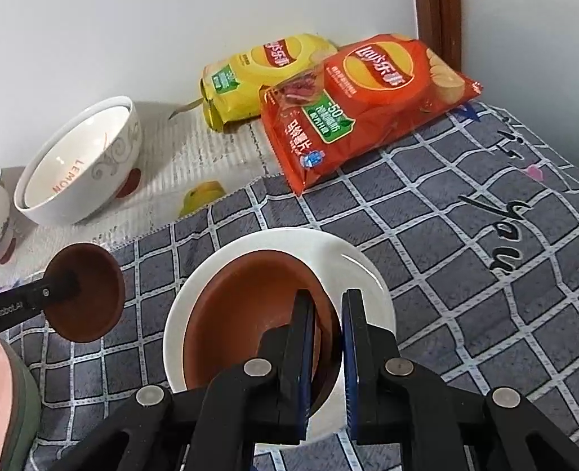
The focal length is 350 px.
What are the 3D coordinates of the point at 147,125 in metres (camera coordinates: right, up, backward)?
(-0.211, 0.156, -0.460)

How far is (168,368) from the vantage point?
0.551 feet

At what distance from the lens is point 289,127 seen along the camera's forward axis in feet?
0.913

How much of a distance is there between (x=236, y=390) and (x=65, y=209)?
1.106ft

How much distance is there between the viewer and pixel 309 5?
0.412 meters

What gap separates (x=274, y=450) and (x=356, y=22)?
20.98 inches

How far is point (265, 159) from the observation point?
0.333 meters

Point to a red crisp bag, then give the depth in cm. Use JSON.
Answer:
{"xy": [366, 98], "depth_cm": 27.1}

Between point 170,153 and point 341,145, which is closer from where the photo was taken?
point 341,145

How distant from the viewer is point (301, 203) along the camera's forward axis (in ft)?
0.933

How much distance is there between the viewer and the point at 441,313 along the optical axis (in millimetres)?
190

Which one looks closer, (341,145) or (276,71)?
(341,145)

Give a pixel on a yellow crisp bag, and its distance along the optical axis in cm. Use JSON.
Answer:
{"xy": [264, 69], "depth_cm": 36.7}

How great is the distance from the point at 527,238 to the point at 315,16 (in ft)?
1.359

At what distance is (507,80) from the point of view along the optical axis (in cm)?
38.4

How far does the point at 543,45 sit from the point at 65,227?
634mm

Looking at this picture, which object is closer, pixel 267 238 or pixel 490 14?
pixel 267 238

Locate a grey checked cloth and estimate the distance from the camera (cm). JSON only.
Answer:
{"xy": [517, 278], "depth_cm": 18.1}

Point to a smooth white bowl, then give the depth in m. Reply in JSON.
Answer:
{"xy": [366, 278], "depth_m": 0.175}

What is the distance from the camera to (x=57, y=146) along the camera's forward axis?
407 mm

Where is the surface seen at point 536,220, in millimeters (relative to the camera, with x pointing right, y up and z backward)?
(170, 8, -196)
